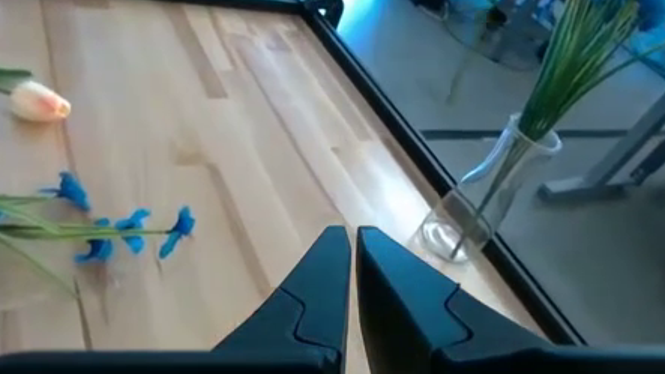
Compute the depth of point (625, 221) in camera coordinates. Answer in a sentence.
It's 2341 mm away.
As seen in the photo, which lies farther from the camera: point (511, 329) or point (153, 99)? Answer in a sentence.
The farther one is point (153, 99).
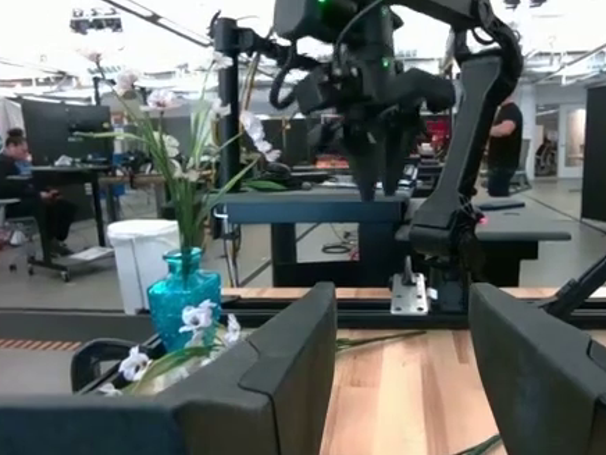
Compute the depth of point (53, 308) in camera coordinates. Answer in a sentence.
It's 3413 mm away.
As seen in the photo, which lies farther from the camera: point (273, 313) or point (64, 57)? Answer in a sentence.
The farther one is point (64, 57).
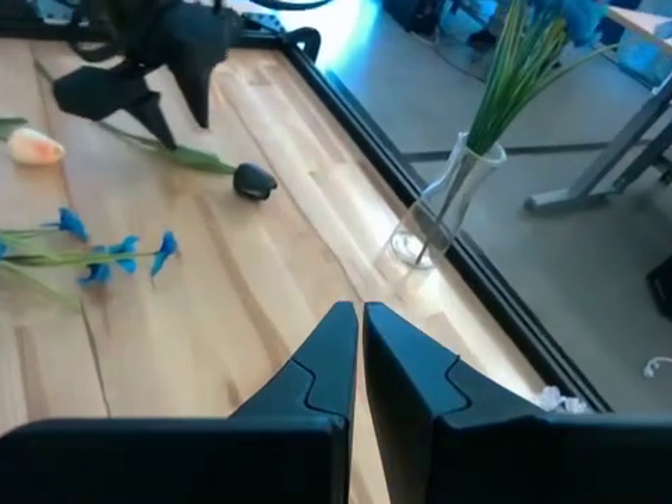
Compute the depth of point (450, 80) in camera coordinates. Answer in a sentence.
It's 2977 mm away.
As seen in the photo, which lies farther from the camera: point (156, 191) or point (577, 287)? Answer in a sentence.
The farther one is point (577, 287).
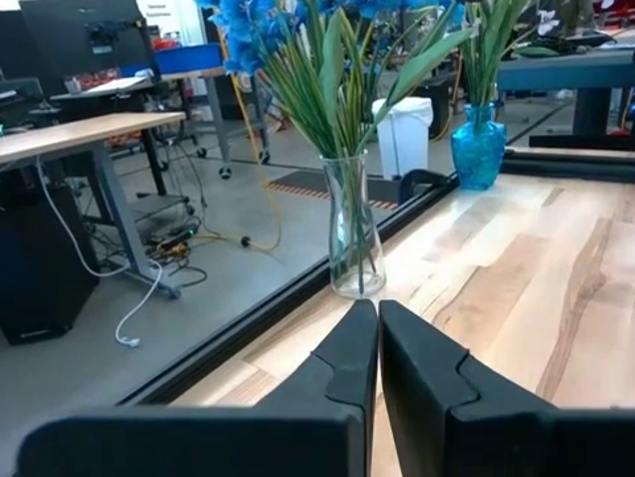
Compute the depth of point (465, 290) in camera coordinates. Answer in a sentence.
It's 418 mm away.
As seen in the photo, which lies farther from the camera: point (406, 186) or point (335, 387)? Answer in a sentence.
The farther one is point (406, 186).
